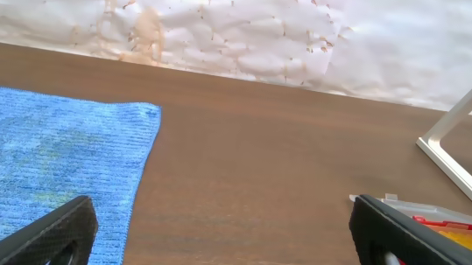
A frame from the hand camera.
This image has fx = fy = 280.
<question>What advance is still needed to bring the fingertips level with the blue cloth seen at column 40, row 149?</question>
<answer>0.198 meters.</answer>
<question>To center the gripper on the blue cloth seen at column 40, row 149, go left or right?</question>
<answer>Left.</answer>
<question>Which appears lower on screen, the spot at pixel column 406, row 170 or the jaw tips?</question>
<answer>The jaw tips.</answer>
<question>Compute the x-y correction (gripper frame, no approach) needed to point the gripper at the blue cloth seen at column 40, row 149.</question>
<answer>0.226 meters to the left, then 0.124 meters down.</answer>
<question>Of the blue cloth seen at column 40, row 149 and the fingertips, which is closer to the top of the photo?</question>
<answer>The blue cloth seen at column 40, row 149.</answer>
